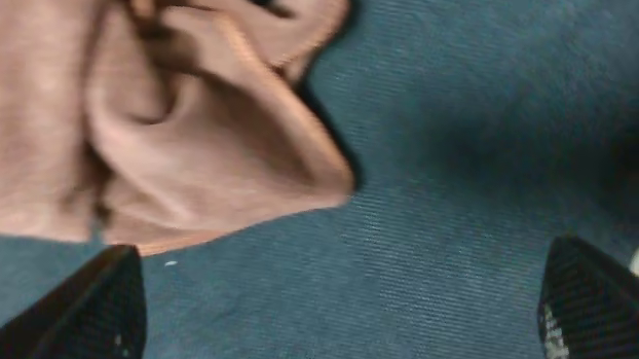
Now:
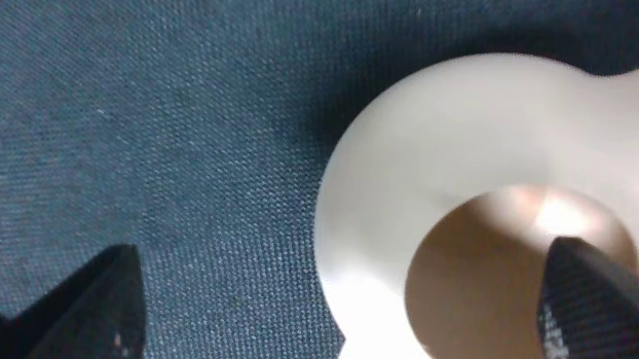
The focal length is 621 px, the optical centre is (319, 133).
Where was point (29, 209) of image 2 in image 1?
[424, 68]
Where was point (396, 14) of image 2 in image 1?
out of view
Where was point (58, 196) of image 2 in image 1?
[451, 65]
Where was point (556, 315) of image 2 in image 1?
on the gripper
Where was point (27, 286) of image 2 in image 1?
[391, 130]
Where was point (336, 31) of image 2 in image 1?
out of view
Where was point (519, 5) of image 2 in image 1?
out of view
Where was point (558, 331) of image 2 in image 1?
on the gripper
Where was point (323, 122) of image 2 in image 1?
out of view
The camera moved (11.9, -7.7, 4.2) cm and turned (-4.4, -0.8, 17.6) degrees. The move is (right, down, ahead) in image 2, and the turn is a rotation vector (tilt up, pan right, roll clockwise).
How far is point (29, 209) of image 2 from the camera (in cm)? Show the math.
In image 1: (424, 68)
Lens distortion: small
Without the rotation = (424, 68) rotated by (4.4, 0.8, -17.6) degrees = (402, -11)
Parallax in x = 402 - 29 = 373 px
Pixels from centre = 402 - 319 = 83 px
Depth = (focal length * move right - pixels from centre * move ahead) / parallax = (621 * 11.9 - 83 * 4.2) / 373 = (7389.9 - 348.6) / 373 = 7041.3 / 373 = 18.9 cm
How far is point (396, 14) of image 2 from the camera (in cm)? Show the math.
In image 1: out of view, so can't triangulate
Depth by eye: about 17.1 cm
